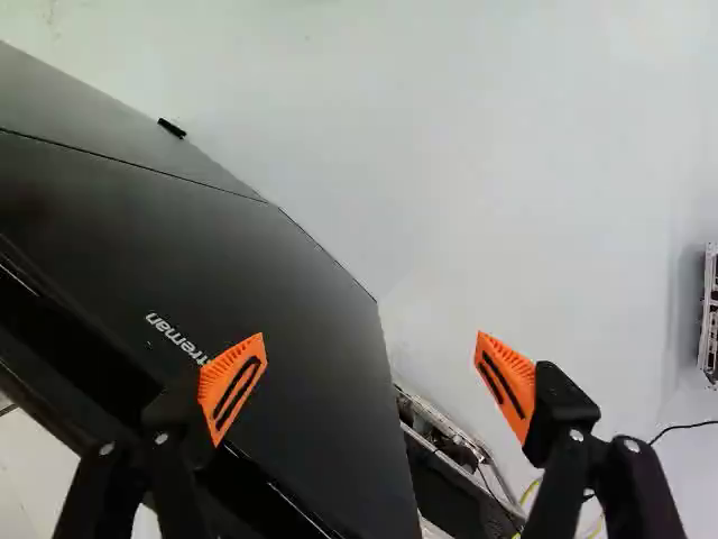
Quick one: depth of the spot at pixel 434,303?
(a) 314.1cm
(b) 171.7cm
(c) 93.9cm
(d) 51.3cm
(c) 93.9cm
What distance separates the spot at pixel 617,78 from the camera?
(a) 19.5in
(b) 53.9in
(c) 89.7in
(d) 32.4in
(d) 32.4in
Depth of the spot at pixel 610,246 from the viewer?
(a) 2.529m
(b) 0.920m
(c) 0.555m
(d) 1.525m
(b) 0.920m
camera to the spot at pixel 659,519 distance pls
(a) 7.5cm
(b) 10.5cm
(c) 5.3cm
(a) 7.5cm
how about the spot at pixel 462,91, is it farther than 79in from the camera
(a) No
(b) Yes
(a) No
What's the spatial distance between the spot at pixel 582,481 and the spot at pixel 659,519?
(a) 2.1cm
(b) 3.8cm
(a) 2.1cm
